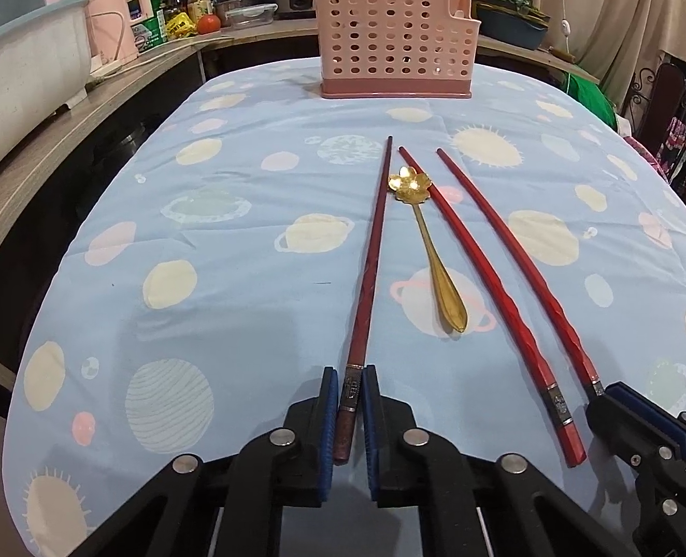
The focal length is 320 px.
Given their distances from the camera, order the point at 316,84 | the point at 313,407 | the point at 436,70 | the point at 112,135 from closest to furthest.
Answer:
the point at 313,407 < the point at 436,70 < the point at 316,84 < the point at 112,135

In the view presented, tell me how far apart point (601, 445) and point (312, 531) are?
0.132 m

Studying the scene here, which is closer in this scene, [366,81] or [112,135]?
[366,81]

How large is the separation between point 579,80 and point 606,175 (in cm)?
90.0

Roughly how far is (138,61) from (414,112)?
58.7 cm

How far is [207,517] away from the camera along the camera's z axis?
0.057 m

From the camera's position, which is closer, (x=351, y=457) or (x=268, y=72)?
(x=351, y=457)

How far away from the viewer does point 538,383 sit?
4.65 inches

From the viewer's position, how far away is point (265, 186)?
0.696ft

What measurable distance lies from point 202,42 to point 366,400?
660 millimetres

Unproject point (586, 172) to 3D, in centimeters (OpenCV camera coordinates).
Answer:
(23.2, -10.6, 22.8)

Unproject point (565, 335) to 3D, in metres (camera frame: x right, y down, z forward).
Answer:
(0.112, 0.027, 0.131)

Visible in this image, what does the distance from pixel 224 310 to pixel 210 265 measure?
0.034m

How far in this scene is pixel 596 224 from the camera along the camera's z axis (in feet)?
0.604

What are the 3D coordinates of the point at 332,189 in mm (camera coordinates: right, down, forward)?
(-7, -59, 206)

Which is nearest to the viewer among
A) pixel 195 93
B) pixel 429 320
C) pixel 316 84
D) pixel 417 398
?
pixel 417 398

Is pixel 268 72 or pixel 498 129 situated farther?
pixel 268 72

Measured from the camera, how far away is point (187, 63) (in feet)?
1.736

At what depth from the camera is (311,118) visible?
281 mm

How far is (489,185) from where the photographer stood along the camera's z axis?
20.8 cm

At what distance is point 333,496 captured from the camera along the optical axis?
0.321 feet

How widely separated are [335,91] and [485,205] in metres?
0.233

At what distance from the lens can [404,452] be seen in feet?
0.239
